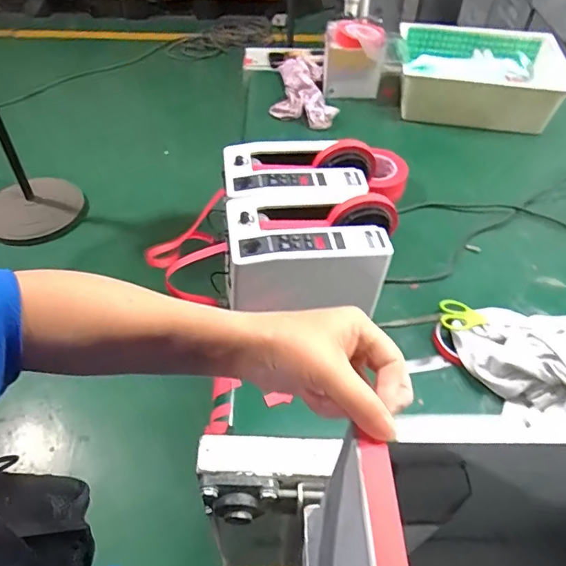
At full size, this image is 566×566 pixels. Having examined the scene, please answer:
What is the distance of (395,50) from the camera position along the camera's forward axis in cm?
109.7

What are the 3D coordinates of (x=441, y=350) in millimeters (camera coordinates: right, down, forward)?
(228, 97, 706)

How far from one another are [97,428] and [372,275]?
3.422ft

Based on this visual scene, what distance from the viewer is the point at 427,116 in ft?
3.674

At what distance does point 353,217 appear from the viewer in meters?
0.667

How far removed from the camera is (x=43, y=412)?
137.0cm

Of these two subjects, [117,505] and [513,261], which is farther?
[117,505]

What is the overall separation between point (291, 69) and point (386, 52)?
22.9 centimetres

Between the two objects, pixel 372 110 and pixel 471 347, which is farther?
pixel 372 110

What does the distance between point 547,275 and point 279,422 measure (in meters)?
0.521

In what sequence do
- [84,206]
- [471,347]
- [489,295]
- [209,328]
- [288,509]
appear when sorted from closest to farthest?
1. [209,328]
2. [288,509]
3. [471,347]
4. [489,295]
5. [84,206]

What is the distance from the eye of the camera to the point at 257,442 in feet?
1.929

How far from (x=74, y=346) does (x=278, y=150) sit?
1.808 ft

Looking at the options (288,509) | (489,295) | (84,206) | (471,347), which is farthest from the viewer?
(84,206)

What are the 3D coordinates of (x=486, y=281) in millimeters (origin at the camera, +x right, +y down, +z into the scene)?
(334, -1, 808)

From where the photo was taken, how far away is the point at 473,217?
0.901 meters

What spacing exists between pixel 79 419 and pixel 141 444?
0.682 feet

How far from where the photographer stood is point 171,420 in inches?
51.32

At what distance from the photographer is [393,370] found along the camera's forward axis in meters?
0.292

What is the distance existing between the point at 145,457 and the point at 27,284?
3.641 ft

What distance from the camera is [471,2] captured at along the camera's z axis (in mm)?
2175

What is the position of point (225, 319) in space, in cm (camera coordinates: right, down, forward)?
(-3.6, 2.3, 29.6)

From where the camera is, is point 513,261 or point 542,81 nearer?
point 513,261
